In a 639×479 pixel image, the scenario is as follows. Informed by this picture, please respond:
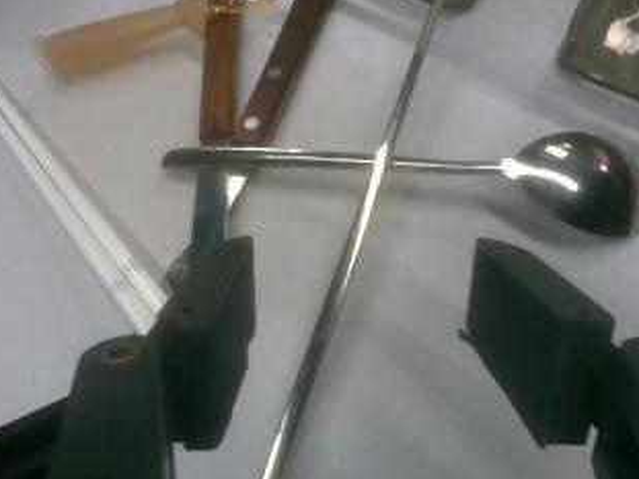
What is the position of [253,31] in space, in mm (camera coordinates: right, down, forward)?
(-31, -99, 211)

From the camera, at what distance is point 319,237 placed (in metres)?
0.166

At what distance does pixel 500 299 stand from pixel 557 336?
0.018 m

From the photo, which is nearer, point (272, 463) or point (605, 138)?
point (272, 463)

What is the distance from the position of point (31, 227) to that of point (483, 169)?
0.181m

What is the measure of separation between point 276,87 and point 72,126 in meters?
0.099

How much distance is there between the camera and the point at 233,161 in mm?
171

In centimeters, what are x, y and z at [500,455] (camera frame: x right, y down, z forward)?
(5.3, 6.4, 13.1)

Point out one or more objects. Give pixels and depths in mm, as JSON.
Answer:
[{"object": "amber plastic handle", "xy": [107, 42], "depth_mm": 203}, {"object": "long steel rod", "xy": [354, 247], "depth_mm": 162}, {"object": "spoon", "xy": [566, 181], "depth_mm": 147}]

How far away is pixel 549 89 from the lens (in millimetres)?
177

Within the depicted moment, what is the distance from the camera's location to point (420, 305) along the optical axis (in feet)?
0.497

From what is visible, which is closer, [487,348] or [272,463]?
[487,348]

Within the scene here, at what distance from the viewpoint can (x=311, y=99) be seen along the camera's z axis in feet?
0.628

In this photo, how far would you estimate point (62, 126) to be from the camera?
8.11 inches

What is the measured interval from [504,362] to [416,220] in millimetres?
83

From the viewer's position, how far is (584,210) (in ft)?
0.480

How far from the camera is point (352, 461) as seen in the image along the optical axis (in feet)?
0.446

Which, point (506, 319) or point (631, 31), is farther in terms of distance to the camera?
point (631, 31)
